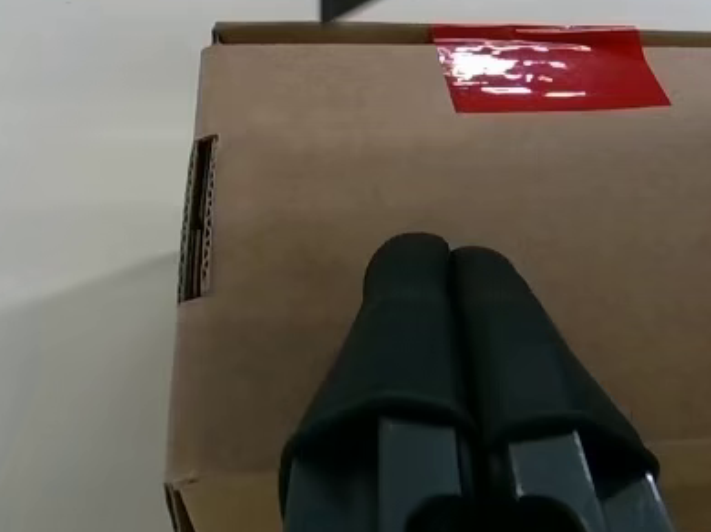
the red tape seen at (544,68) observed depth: 5.6 inches
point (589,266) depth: 4.4 inches
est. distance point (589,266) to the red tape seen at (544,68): 2.0 inches
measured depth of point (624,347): 4.0 inches
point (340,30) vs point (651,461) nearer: point (651,461)
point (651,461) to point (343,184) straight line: 2.8 inches
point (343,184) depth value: 4.8 inches
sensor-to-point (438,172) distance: 4.9 inches
